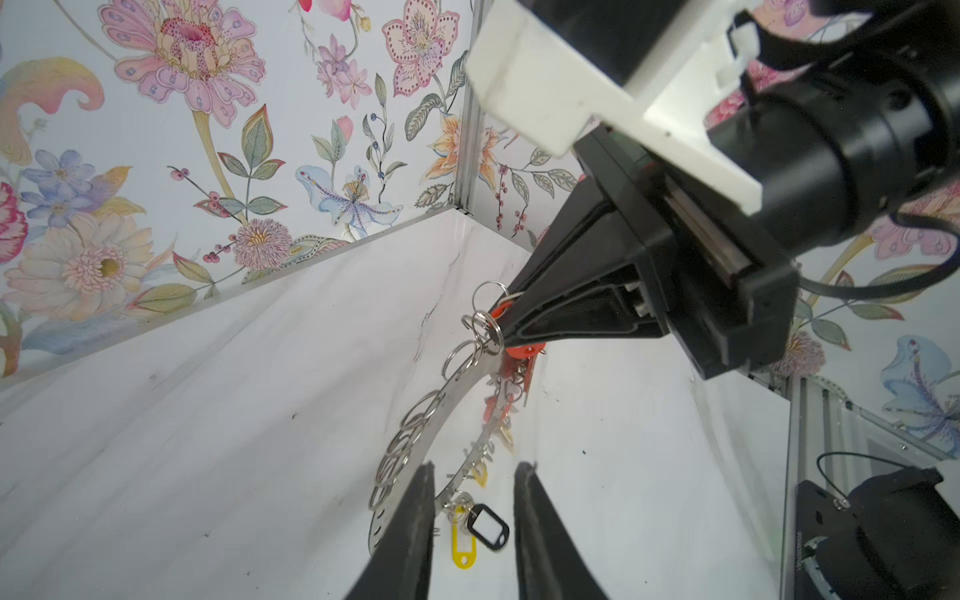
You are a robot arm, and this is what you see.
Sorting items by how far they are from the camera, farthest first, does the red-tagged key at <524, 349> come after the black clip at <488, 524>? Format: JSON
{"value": "yes"}
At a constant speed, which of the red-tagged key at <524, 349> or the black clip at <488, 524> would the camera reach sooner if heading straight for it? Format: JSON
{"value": "the red-tagged key"}
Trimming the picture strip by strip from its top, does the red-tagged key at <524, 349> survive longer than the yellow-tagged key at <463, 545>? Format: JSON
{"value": "no"}
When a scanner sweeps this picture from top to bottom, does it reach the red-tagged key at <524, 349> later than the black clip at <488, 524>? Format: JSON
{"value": "no"}
